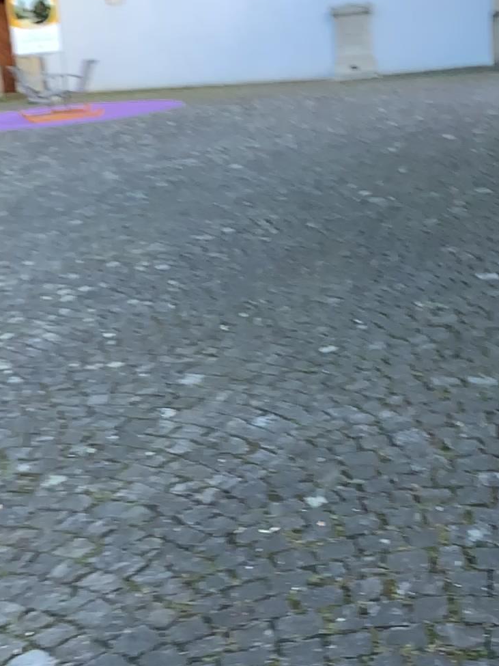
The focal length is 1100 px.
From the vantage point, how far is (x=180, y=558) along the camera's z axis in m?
2.74

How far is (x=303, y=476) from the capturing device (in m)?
3.12

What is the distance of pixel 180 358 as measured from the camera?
4330mm

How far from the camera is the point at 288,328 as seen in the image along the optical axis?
15.1 ft

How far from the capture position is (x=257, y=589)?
2.56m

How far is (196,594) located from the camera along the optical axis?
2.57 m

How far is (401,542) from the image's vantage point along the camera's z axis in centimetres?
269

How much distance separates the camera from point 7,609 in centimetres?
260

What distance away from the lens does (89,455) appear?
11.3 ft
